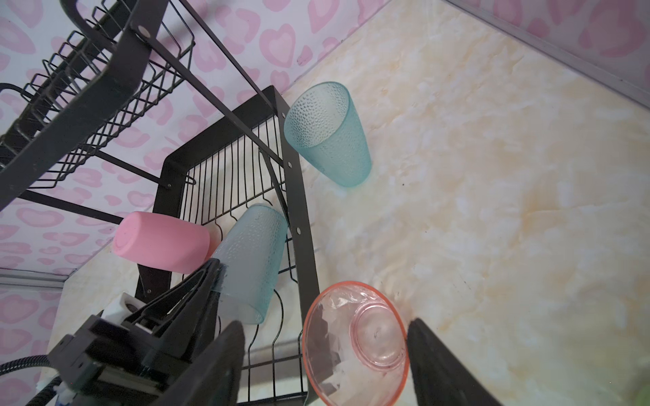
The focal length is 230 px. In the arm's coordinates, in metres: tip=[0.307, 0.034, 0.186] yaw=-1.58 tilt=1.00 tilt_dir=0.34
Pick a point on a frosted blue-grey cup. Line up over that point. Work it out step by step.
Frosted blue-grey cup: pixel (250, 260)
Spot straight below the gripper: (401, 325)
Error right in the picture ≈ -0.121 m
Error up in the picture ≈ 0.057 m
Picture right, in the arm's axes = (cos(yaw), sin(yaw)) = (cos(-1.58), sin(-1.58)) = (-0.009, -1.000)
Picture up, in the arm's axes = (-sin(yaw), cos(yaw)) = (1.000, -0.009)
Move = error right * picture right + error up * picture up = -0.121 * (-0.009, -1.000) + 0.057 * (1.000, -0.009) = (0.058, 0.120) m
Target = tip + move = (0.307, 0.034) + (0.058, 0.120) = (0.365, 0.154) m
Length of the move = sqrt(0.058^2 + 0.120^2) = 0.133 m
Already lined up (within 0.02 m)? 0.133 >= 0.02, so no
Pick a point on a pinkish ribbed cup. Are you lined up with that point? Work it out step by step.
Pinkish ribbed cup: pixel (354, 344)
Spot straight below the gripper: (401, 325)
Error right in the picture ≈ -0.053 m
Error up in the picture ≈ -0.017 m
Picture right, in the arm's axes = (cos(yaw), sin(yaw)) = (cos(-1.58), sin(-1.58)) = (-0.009, -1.000)
Picture up, in the arm's axes = (-sin(yaw), cos(yaw)) = (1.000, -0.009)
Move = error right * picture right + error up * picture up = -0.053 * (-0.009, -1.000) + (-0.017) * (1.000, -0.009) = (-0.017, 0.053) m
Target = tip + move = (0.307, 0.034) + (-0.017, 0.053) = (0.290, 0.087) m
Length of the move = sqrt((-0.017)^2 + 0.053^2) = 0.056 m
Lined up (within 0.02 m)? 0.056 >= 0.02, so no
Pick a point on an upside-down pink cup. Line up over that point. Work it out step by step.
Upside-down pink cup: pixel (161, 242)
Spot straight below the gripper: (401, 325)
Error right in the picture ≈ -0.291 m
Error up in the picture ≈ 0.098 m
Picture right, in the arm's axes = (cos(yaw), sin(yaw)) = (cos(-1.58), sin(-1.58)) = (-0.009, -1.000)
Picture up, in the arm's axes = (-sin(yaw), cos(yaw)) = (1.000, -0.009)
Move = error right * picture right + error up * picture up = -0.291 * (-0.009, -1.000) + 0.098 * (1.000, -0.009) = (0.101, 0.290) m
Target = tip + move = (0.307, 0.034) + (0.101, 0.290) = (0.408, 0.324) m
Length of the move = sqrt(0.101^2 + 0.290^2) = 0.307 m
Already lined up (within 0.02 m)? 0.307 >= 0.02, so no
